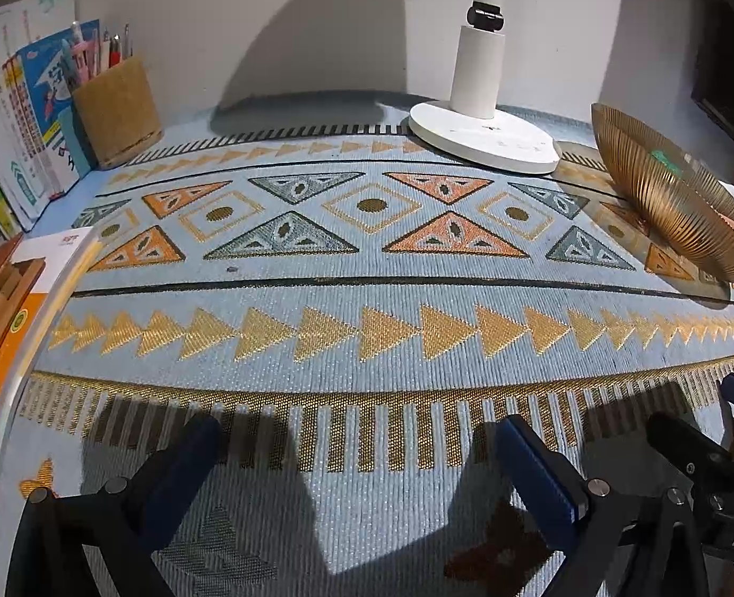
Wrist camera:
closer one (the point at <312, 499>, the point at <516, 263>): The point at <312, 499>
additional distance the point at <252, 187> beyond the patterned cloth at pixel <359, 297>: 6.4 centimeters
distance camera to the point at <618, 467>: 9.4 centimeters
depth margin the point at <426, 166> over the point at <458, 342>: 10.1 centimeters
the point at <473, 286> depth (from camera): 15.6 centimeters
